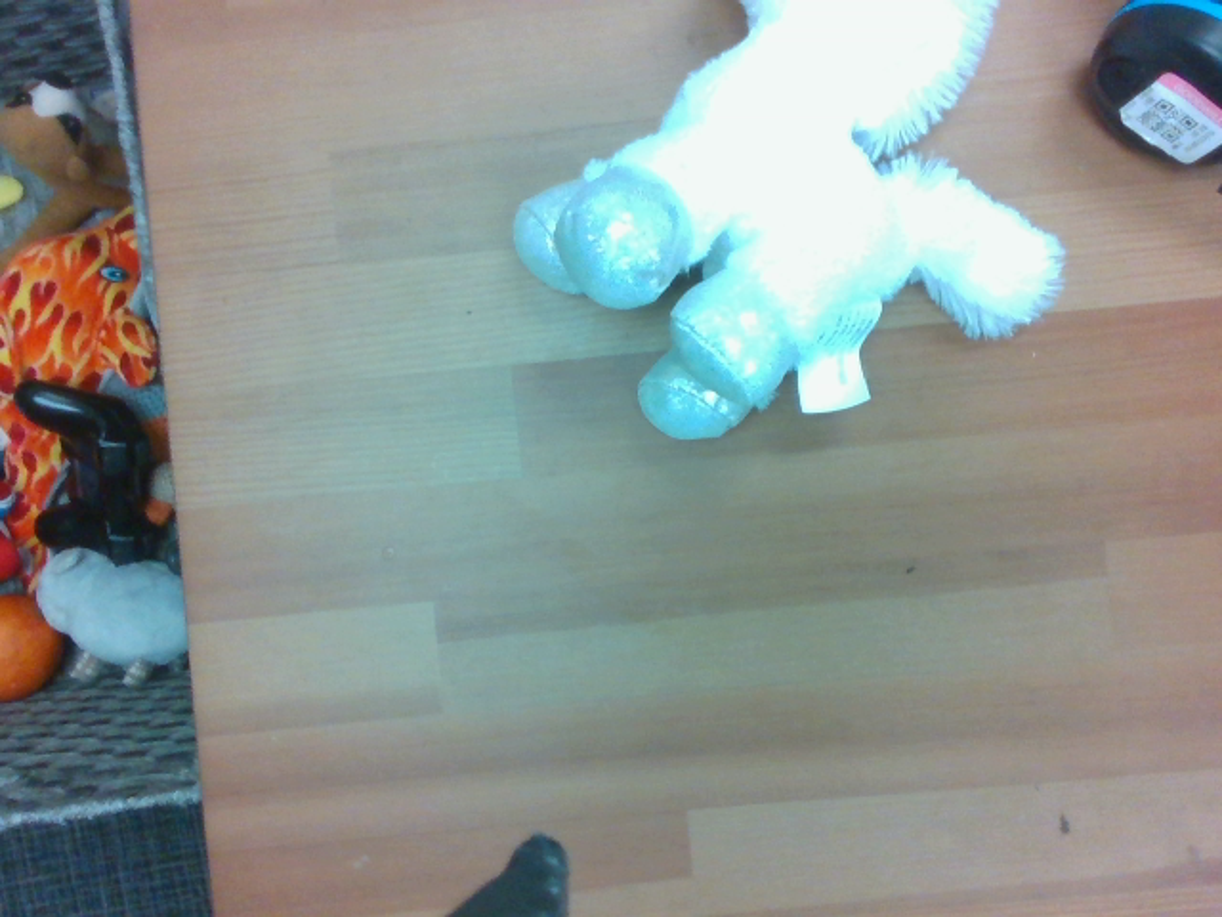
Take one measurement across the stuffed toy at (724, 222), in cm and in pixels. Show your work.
Physical size ~ 15.2 cm
Opposite edges: (536, 273), (945, 164)
Size in pixels = sqrt((945 - 536)**2 + (273 - 164)**2) = 423 px
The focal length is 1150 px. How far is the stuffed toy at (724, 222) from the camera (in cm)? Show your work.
Depth = focal length * physical size / size in pixels = 1150 * 15.2 / 423 = 41.3 cm
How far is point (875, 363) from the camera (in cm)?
43.6
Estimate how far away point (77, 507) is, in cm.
89.5
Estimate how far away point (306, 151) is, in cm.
44.1
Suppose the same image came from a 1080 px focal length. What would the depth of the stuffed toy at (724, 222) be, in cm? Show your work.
Depth = focal length * physical size / size in pixels = 1080 * 15.2 / 423 = 38.8 cm
